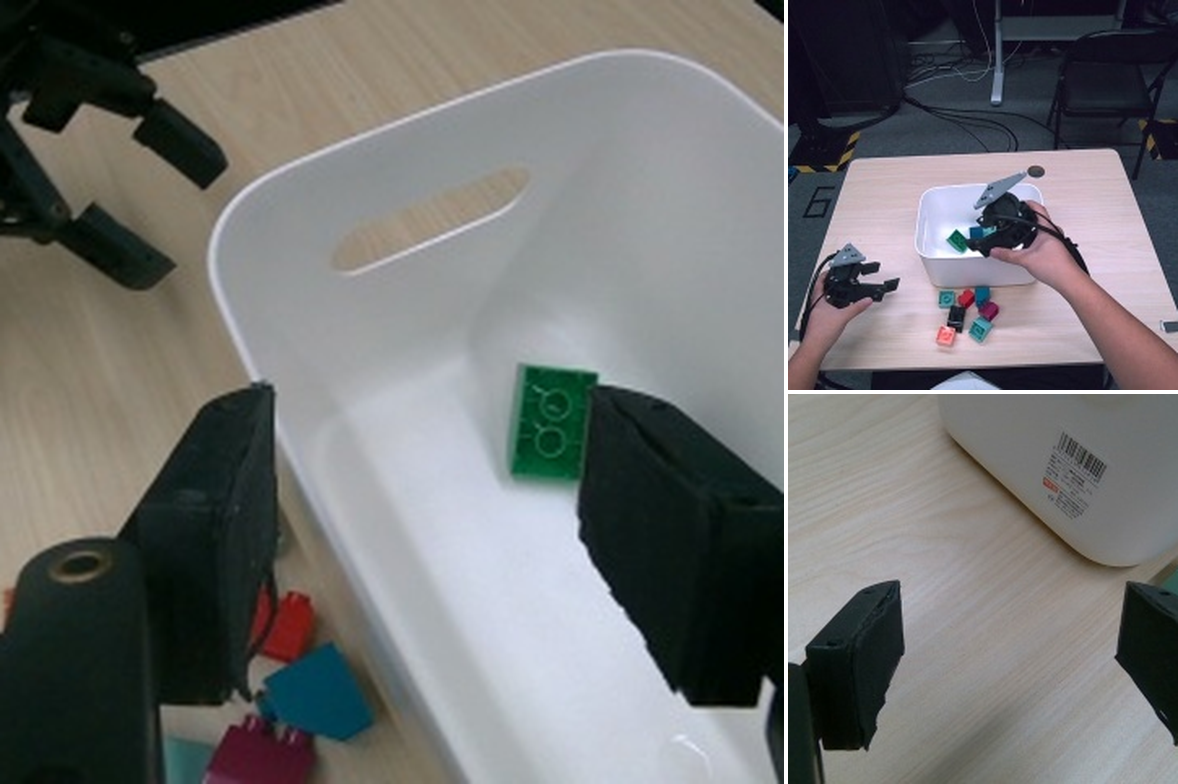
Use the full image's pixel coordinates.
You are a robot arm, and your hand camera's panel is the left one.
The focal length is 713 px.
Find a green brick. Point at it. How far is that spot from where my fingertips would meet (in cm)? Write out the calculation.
Where the fingertips would meet: at (424, 433), depth ≈ 11.2 cm
Green brick: at (553, 423), depth ≈ 30.4 cm
Forward = object depth − fingertip depth = 30.4 − 11.2 = 19.2 cm
Right of the fingertips ≈ 7.1 cm
Down from the fingertips ≈ 0.7 cm
Total distance = √(forward² + right² + down²) = √(19.2² + 7.1² + 0.7²) = 20.5 cm
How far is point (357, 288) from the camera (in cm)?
27.1
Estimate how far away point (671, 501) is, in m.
0.077
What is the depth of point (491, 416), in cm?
33.0
